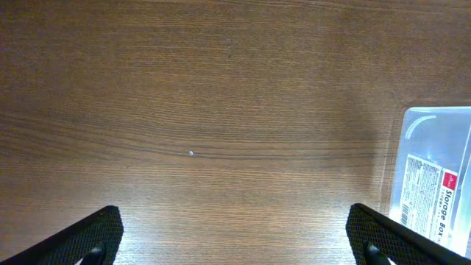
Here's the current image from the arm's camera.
[request] You're trying to reach the container at (432, 142). Move left or right?
[reply] right
[request] Forward gap along the approach axis between gripper tips and the container at (432, 142) in centimeters?
[reply] 17.1
